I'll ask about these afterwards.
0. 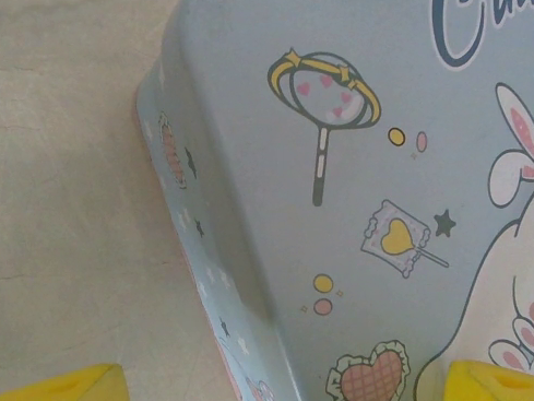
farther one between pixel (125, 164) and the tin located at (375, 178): Pixel (125, 164)
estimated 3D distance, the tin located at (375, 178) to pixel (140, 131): 8.1 cm
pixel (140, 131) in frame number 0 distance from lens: 13.4 cm
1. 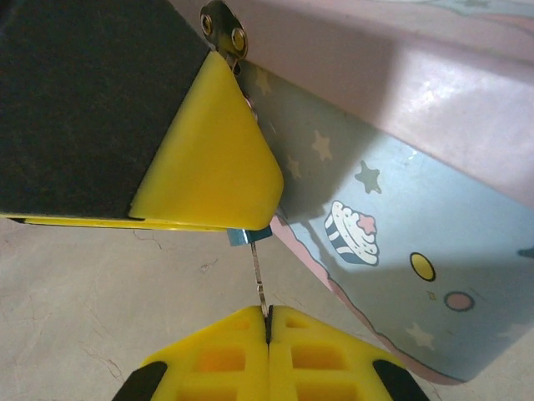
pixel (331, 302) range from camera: 14.9 cm
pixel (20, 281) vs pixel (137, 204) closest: Pixel (137, 204)
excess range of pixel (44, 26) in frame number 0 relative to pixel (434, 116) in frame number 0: 3.8 cm
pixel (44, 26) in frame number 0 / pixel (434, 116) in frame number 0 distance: 10.7 cm
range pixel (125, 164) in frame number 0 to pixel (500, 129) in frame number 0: 10.2 cm
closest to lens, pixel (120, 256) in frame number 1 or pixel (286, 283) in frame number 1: Pixel (286, 283) in frame number 1
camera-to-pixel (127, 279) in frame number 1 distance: 20.1 cm
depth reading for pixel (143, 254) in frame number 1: 20.7 cm
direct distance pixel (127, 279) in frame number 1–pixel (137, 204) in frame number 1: 16.1 cm
